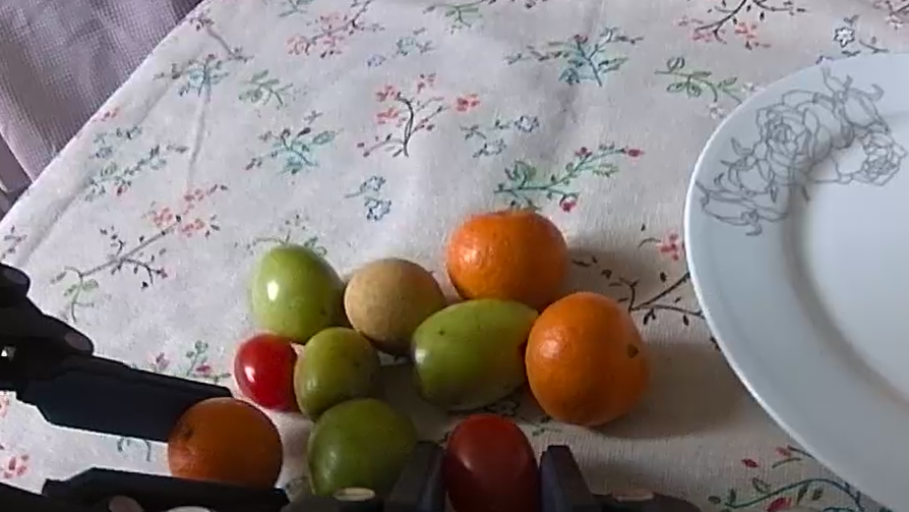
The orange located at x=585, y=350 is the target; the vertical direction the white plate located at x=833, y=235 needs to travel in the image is down.
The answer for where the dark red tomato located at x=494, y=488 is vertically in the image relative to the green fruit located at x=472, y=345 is down.
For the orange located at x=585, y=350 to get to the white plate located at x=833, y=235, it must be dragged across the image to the right.
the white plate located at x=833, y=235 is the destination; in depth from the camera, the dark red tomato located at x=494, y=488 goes farther
